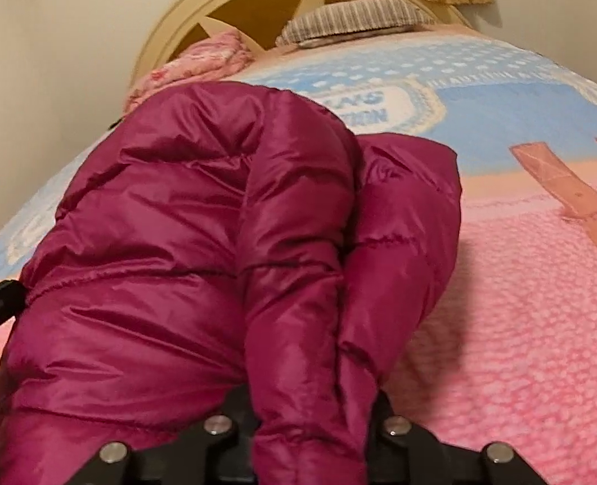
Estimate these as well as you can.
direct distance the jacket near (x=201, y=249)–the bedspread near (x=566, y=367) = 18 cm
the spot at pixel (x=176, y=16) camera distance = 148 cm
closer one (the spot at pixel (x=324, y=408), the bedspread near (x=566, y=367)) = the spot at pixel (x=324, y=408)
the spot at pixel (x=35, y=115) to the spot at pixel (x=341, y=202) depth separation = 148 cm
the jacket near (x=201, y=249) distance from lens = 13 cm
